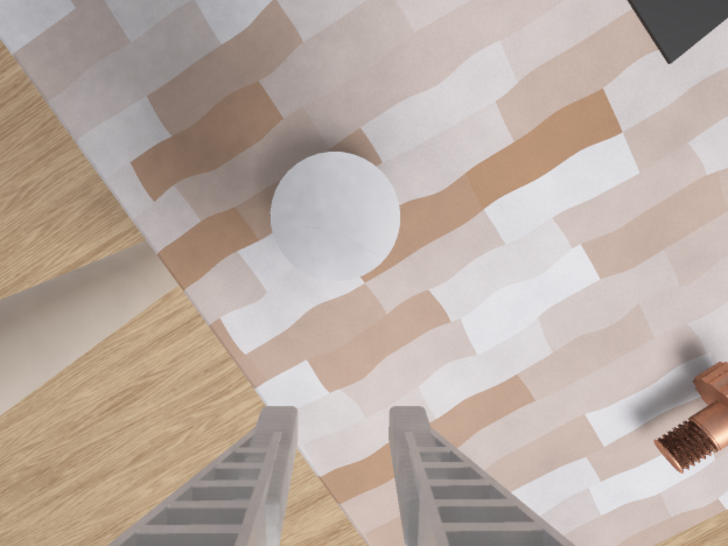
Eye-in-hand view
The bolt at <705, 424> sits 200 millimeters from the camera.
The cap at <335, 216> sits 177 millimeters from the camera.
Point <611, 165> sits 197 millimeters from the camera.
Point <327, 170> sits 173 millimeters from the camera.
